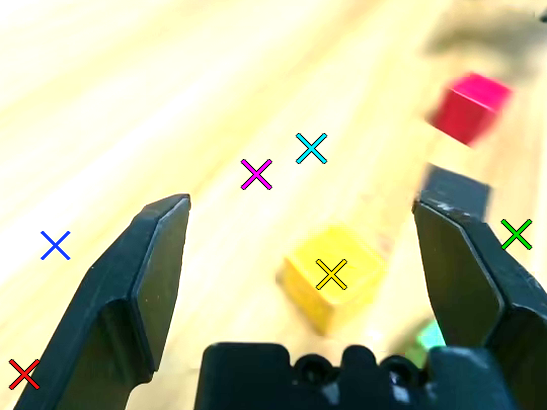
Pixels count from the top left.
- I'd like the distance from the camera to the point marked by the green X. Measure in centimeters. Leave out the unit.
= 27.1
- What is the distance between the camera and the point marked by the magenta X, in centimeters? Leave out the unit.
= 30.6
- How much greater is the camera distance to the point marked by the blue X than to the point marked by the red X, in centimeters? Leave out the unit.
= 5.3
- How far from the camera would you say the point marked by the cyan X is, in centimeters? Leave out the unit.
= 32.8
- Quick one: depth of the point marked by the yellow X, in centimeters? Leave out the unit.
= 20.3
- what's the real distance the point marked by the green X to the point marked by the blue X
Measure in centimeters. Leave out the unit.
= 30.6
